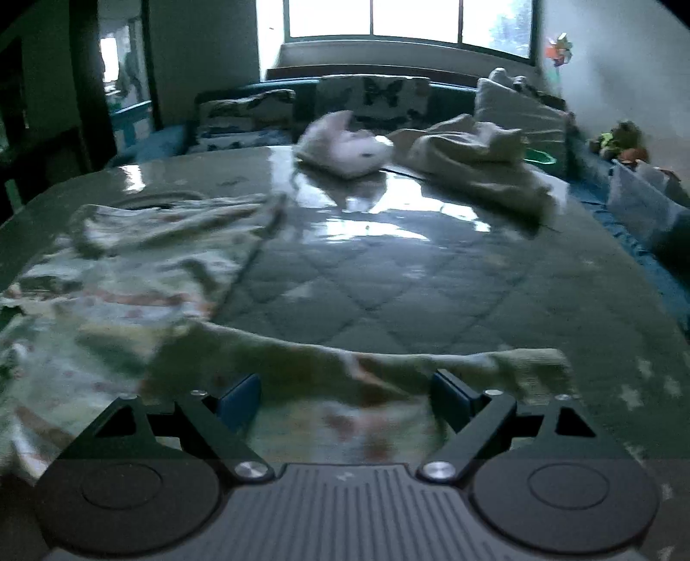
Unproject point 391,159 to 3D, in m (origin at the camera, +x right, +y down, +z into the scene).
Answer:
(0.066, -0.198, 0.419)

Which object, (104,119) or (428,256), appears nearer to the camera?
(428,256)

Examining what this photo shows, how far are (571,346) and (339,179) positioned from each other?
0.31 metres

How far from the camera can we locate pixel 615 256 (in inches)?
10.30

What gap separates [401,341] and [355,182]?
24.7cm

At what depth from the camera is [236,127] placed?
1.52m

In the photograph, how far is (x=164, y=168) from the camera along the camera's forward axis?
1.557ft

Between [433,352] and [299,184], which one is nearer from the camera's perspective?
[433,352]

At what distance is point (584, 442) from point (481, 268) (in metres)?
0.20

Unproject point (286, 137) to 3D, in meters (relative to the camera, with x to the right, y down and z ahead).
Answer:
(-0.314, -0.868, 1.541)

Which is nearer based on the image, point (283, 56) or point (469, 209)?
point (469, 209)

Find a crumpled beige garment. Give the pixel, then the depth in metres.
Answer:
(470, 164), 0.363 metres

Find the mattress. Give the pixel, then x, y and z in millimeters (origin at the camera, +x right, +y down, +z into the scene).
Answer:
(409, 285), at (46, -10, 226)

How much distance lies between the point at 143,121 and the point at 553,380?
3877 mm

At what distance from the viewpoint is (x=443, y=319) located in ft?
0.66

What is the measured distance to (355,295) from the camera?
219mm

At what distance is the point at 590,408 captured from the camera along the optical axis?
0.14m

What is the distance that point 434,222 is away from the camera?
11.67 inches

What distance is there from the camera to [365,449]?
0.14 metres
